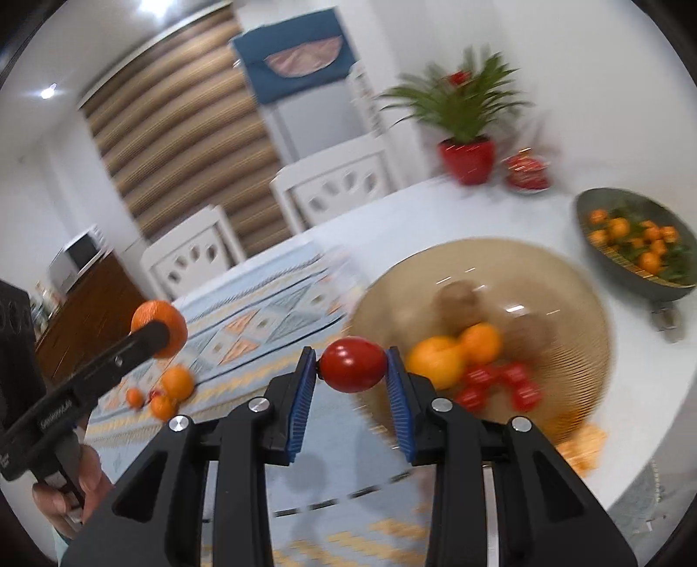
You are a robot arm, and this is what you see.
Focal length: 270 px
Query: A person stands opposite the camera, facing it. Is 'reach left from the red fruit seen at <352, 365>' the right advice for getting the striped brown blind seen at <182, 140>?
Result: no
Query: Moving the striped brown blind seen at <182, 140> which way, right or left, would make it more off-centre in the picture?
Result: left
